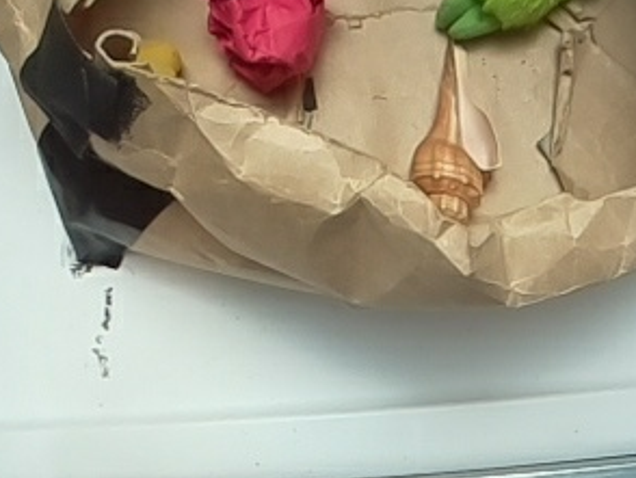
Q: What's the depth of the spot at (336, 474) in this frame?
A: 27.5 cm
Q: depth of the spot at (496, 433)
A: 27.6 cm
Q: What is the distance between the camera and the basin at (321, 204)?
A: 17.8 cm
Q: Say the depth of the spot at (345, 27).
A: 29.8 cm
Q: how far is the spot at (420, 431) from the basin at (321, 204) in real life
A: 13.6 cm
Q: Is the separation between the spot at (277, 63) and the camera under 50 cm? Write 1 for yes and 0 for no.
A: 1
